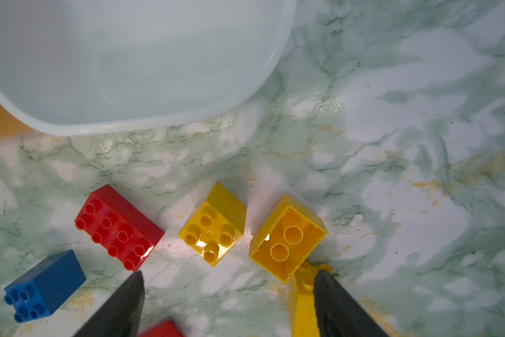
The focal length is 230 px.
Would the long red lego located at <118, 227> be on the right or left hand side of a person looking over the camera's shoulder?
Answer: left
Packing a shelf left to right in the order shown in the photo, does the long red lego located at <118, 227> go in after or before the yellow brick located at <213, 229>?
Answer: before
